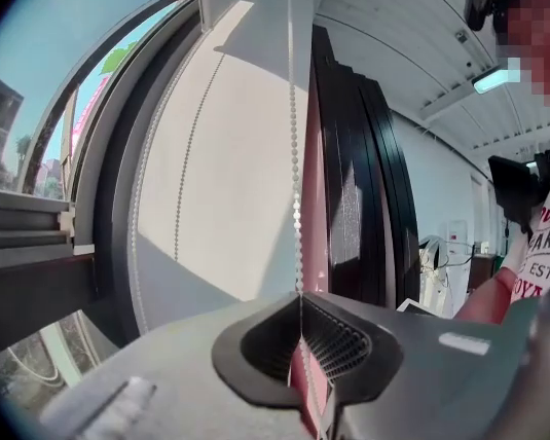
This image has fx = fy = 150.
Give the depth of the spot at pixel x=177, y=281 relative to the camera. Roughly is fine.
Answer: Close to 8 inches.
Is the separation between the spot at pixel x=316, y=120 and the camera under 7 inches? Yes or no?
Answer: No
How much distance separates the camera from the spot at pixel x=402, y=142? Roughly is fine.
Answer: 57 inches, roughly.
